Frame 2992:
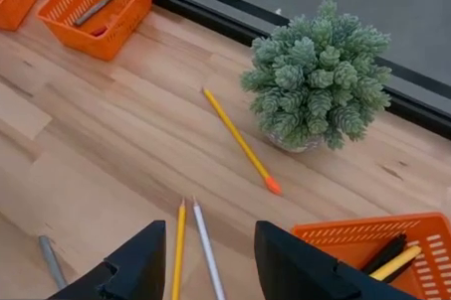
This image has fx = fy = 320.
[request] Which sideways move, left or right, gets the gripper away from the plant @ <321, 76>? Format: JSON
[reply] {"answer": "left"}
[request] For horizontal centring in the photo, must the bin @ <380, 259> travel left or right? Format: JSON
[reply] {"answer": "left"}
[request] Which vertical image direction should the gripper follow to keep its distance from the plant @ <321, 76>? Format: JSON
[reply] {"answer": "down"}
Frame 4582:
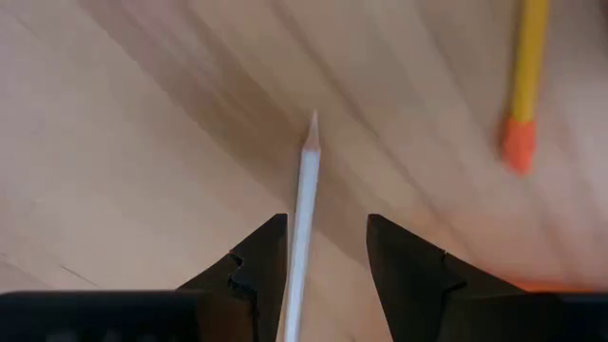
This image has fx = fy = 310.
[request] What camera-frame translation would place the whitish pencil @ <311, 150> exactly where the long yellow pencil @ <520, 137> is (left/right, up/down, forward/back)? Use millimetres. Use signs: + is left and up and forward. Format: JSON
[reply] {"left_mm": -89, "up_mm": 6, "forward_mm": 2}
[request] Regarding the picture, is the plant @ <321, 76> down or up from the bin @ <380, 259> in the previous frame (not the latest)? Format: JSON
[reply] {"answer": "up"}
